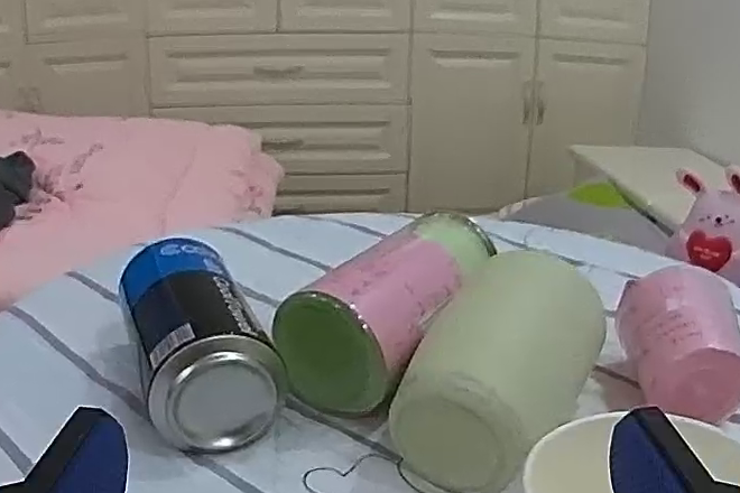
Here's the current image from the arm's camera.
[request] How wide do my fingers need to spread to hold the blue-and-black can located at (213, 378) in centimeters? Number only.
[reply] 5.6
